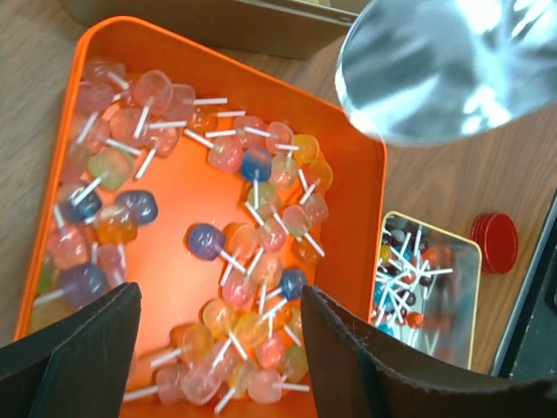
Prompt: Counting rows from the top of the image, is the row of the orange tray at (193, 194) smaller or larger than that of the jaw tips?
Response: smaller

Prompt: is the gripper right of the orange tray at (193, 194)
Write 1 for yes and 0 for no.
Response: 1

